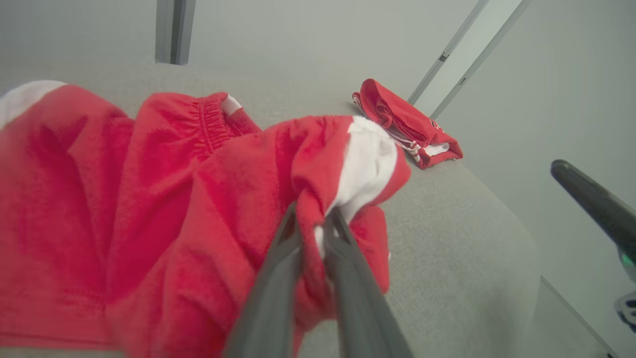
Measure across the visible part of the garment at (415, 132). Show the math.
Physical span: about 19.0 cm
Opposite edges: (363, 82), (444, 160)
Span in the image = sqrt((444 - 363)^2 + (160 - 82)^2) = 112 px
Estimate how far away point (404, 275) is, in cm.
19.6
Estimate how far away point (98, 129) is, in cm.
12.9
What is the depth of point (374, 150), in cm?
10.1
